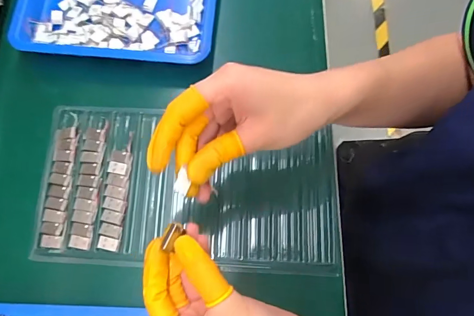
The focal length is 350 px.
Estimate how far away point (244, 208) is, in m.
0.349
